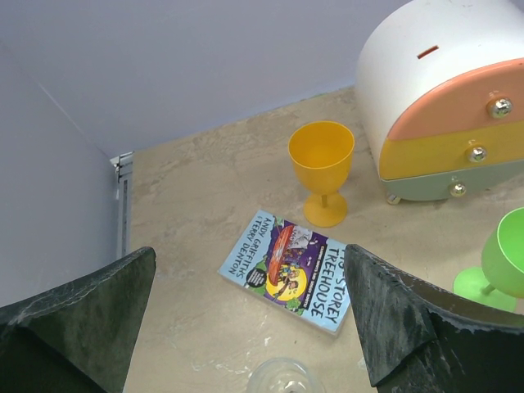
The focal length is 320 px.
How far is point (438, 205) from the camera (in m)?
0.51
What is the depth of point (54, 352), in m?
0.08
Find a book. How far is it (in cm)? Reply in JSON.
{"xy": [284, 262], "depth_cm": 49.2}
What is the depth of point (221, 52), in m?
0.60
